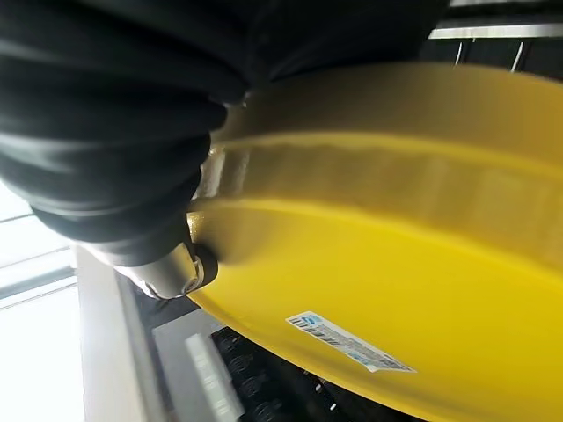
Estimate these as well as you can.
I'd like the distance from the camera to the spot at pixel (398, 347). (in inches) 5.8 in
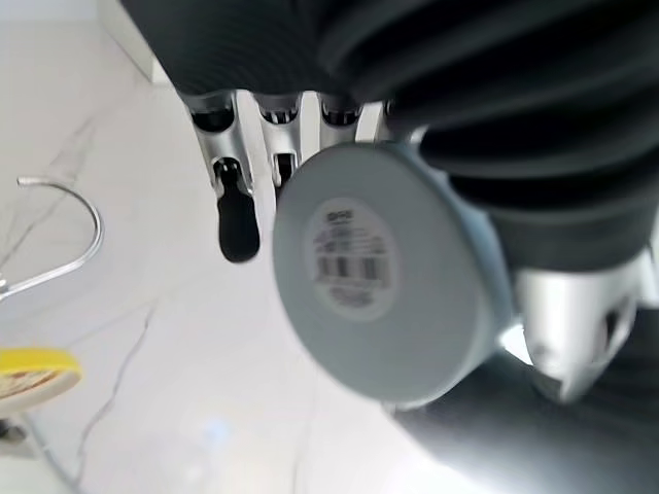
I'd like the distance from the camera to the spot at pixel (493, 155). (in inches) 2.1 in
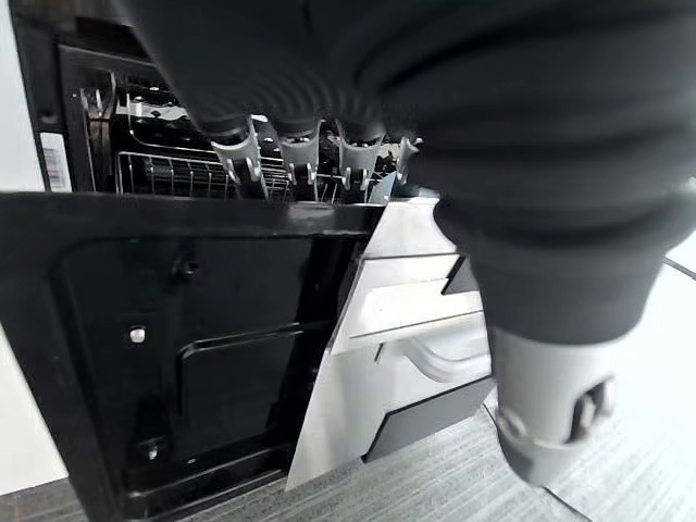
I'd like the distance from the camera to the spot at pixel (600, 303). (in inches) 2.4 in
